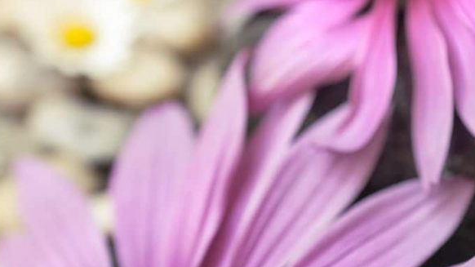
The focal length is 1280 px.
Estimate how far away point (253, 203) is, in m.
0.232
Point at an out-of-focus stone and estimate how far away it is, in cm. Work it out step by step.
Location: (79, 128)
Edge pixels: (28, 117), (125, 137)
Size in pixels = sqrt((125 - 28)^2 + (137 - 117)^2) = 99 px
True size ≈ 2.5 cm
Depth = focal length * true size / size in pixels = 1280 * 2.5 / 99 = 32.3 cm
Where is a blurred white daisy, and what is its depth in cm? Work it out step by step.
Location: (81, 29)
Edge pixels: (21, 19), (135, 38)
Size in pixels = sqrt((135 - 21)^2 + (38 - 19)^2) = 116 px
True size ≈ 2.9 cm
Depth = focal length * true size / size in pixels = 1280 * 2.9 / 116 = 32.0 cm
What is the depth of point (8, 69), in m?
0.333
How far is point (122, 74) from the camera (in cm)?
33.3
